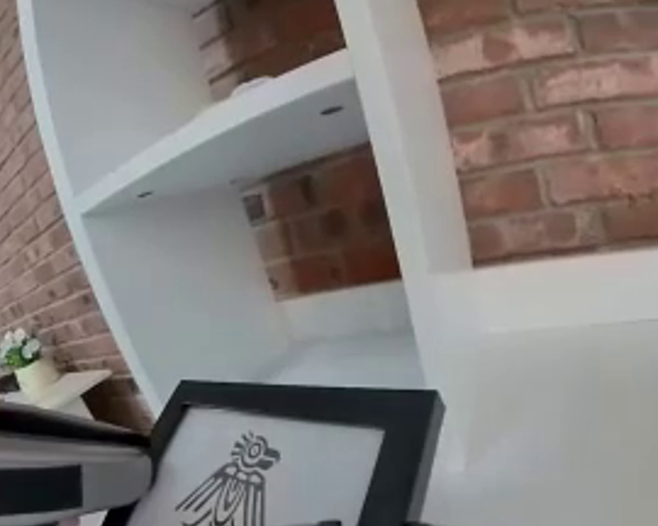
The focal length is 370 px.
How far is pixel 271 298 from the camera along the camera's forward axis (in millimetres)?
512

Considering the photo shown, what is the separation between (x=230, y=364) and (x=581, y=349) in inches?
15.20

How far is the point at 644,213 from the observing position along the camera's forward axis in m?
0.374

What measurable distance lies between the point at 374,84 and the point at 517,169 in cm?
33.6

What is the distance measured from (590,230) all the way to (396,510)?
457 mm

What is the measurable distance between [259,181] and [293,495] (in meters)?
0.520

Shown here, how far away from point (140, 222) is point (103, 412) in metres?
0.960

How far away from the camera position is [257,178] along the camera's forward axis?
0.585 m

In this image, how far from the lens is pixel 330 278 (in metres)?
0.577

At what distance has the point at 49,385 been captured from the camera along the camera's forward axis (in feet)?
2.915

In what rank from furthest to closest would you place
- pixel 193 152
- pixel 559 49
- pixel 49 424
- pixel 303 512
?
pixel 559 49
pixel 193 152
pixel 49 424
pixel 303 512

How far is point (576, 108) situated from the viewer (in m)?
0.387

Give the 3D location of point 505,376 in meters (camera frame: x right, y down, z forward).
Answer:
(0.166, 0.103, 0.308)

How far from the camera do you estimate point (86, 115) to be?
313mm

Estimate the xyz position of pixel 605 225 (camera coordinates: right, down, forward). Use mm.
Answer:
(346, -63, 398)

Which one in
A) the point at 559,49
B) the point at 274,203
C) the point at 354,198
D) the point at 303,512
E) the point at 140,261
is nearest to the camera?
the point at 303,512

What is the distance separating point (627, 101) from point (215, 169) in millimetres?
466

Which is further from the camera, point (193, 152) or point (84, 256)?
point (84, 256)

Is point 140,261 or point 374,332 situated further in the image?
point 374,332

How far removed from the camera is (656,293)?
31.5 cm

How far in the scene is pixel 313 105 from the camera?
0.214 m

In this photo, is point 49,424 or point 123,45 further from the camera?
point 123,45

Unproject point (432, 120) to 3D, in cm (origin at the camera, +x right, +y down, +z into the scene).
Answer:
(8.0, -11.7, 28.9)
